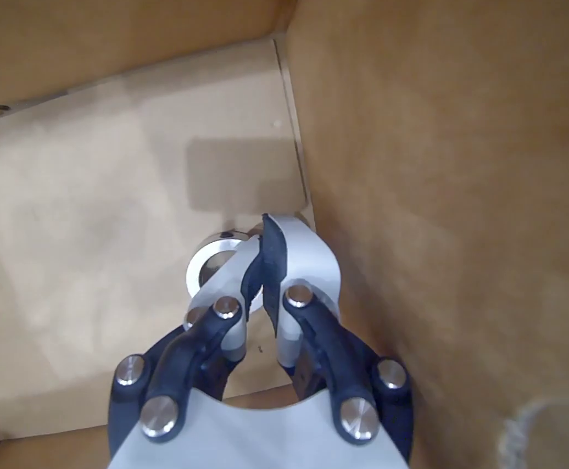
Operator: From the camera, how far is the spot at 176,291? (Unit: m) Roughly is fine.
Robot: 0.16
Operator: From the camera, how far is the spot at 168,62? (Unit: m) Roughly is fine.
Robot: 0.13
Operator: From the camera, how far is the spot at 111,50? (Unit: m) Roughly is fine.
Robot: 0.10
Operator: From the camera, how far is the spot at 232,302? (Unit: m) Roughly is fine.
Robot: 0.08
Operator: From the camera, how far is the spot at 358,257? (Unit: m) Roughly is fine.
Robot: 0.10
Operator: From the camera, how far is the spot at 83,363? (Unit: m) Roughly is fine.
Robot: 0.17
